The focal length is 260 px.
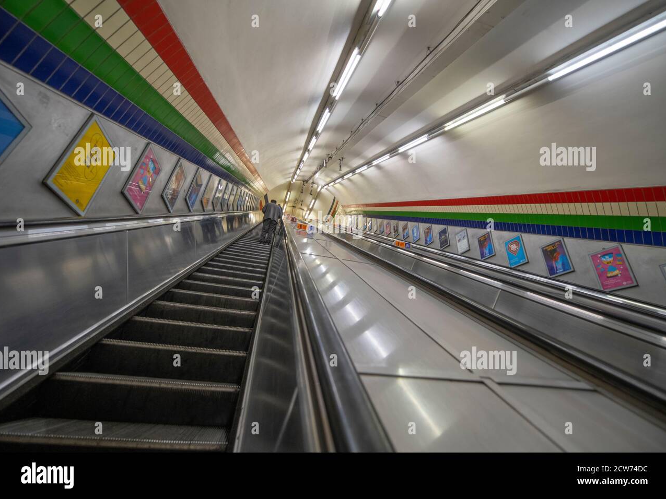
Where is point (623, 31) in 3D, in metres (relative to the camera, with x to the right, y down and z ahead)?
(3.35, -2.52, 2.98)

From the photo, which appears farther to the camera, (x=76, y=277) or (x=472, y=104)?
(x=472, y=104)

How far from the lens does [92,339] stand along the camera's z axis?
77.2 inches

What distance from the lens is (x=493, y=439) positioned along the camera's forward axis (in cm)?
103

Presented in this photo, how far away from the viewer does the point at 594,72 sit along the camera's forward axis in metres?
3.81

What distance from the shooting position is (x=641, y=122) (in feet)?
12.1

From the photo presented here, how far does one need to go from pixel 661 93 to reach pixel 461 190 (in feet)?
15.5

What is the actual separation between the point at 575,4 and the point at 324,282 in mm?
4894

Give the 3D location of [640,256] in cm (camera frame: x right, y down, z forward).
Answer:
(490, 11, 412)

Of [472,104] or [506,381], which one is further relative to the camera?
[472,104]

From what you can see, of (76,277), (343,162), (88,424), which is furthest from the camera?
(343,162)

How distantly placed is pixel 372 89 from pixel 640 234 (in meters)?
6.13

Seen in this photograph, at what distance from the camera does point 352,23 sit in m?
4.75

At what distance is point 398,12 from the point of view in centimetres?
438

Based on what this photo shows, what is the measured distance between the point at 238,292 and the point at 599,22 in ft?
20.0

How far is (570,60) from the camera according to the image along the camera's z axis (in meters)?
3.57

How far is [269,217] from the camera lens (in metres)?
8.68

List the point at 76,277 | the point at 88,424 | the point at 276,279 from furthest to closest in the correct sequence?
the point at 276,279 → the point at 76,277 → the point at 88,424

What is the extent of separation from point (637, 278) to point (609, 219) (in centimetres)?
109

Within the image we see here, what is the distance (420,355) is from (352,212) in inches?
720

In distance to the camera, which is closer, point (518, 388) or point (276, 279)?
point (518, 388)

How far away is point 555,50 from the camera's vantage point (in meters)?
4.14

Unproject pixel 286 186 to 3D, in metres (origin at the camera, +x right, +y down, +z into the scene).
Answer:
(-5.03, -6.82, 28.04)
